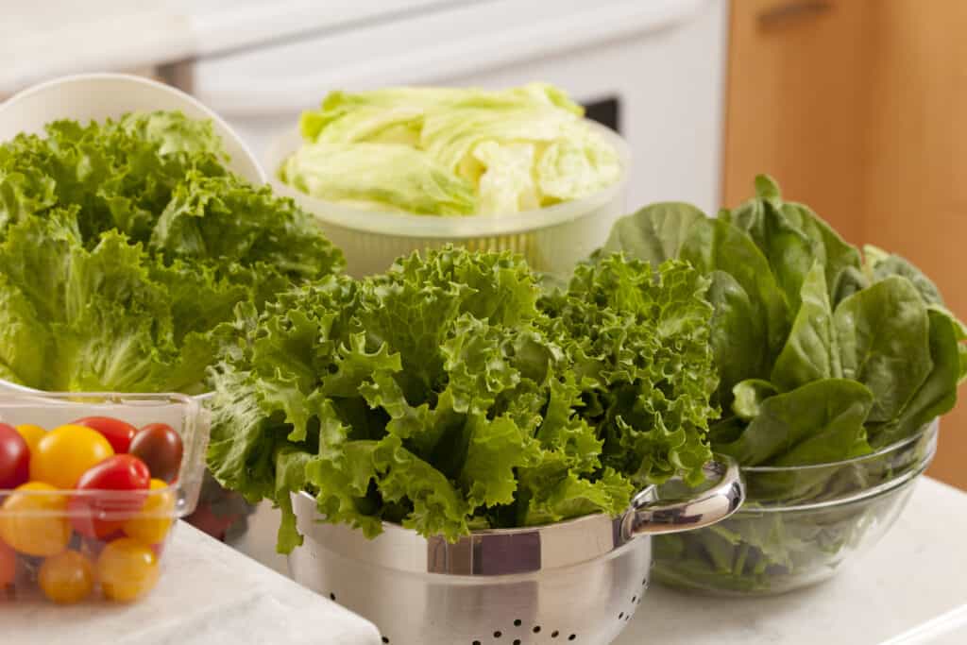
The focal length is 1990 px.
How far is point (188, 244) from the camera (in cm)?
121.0
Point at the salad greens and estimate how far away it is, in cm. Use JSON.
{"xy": [467, 394], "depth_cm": 102.3}
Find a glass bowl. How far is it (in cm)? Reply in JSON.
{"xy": [798, 522], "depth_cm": 117.1}
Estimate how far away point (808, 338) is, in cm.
117.5
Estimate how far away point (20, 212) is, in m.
1.186
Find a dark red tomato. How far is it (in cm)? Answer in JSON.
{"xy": [110, 495], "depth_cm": 97.7}
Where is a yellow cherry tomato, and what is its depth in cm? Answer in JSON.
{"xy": [68, 454], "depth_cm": 99.8}
